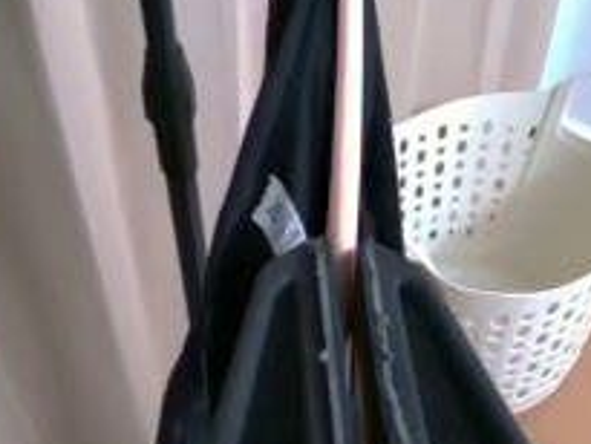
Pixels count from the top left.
more distant: the point at x=459, y=258 or the point at x=90, y=243: the point at x=459, y=258
the point at x=214, y=168 depth value: 104 cm
the point at x=560, y=266 distance from lens: 140 cm
distance from the point at x=90, y=243 to the point at x=459, y=258: 77 cm
